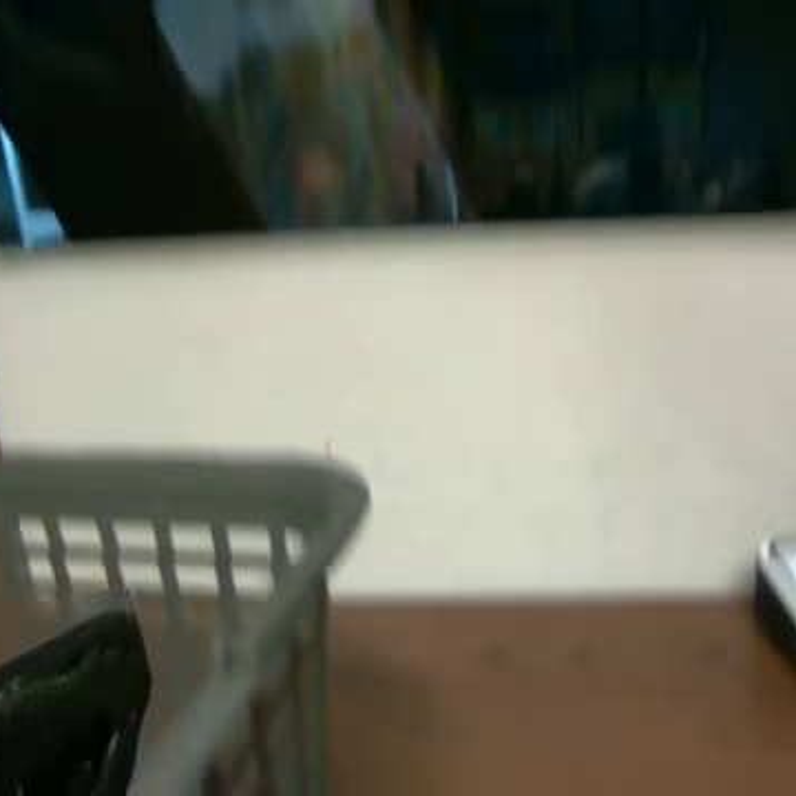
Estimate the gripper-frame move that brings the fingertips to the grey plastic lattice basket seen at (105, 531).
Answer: left 218 mm, then down 176 mm, then forward 262 mm
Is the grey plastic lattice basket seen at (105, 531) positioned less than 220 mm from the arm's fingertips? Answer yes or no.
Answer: no
